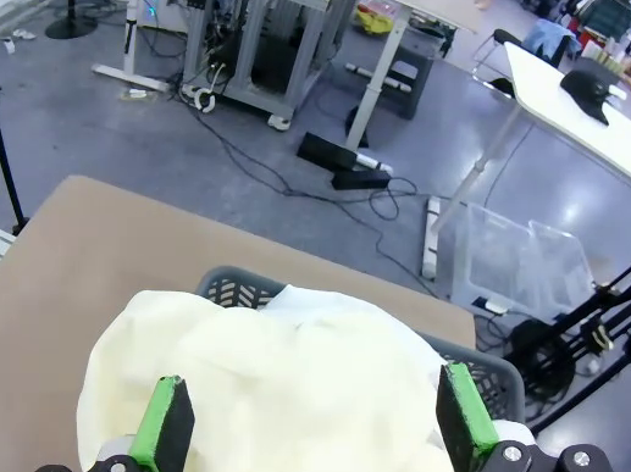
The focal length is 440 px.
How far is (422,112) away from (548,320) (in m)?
1.584

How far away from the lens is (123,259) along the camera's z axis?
49.2 centimetres

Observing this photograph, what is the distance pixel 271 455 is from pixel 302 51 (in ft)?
6.370

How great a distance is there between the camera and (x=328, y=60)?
2.682 m

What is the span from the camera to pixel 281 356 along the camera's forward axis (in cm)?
21.5

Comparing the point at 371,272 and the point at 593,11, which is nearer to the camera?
the point at 371,272

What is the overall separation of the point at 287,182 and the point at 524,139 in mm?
1964

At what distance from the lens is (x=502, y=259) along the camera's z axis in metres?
1.981

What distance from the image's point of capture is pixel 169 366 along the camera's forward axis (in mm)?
193

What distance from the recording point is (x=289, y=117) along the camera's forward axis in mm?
2112

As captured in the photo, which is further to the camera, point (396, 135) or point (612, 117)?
point (396, 135)

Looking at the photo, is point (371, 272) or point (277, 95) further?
point (277, 95)

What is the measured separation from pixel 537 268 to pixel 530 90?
0.955 m

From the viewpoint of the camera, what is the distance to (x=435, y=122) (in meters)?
2.734

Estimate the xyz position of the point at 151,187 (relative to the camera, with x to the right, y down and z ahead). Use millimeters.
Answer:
(-670, -206, 1737)

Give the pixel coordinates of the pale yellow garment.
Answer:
(297, 416)

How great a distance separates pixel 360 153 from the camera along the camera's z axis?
2.255m

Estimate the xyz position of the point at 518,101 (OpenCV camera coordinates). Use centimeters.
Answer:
(61.6, -42.2, 122.8)
